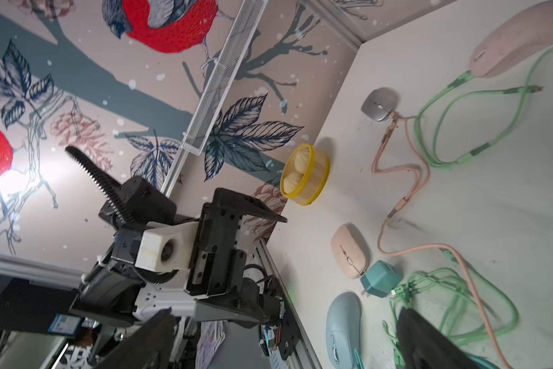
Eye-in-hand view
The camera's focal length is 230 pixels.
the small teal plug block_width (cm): 5
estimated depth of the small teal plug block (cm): 34
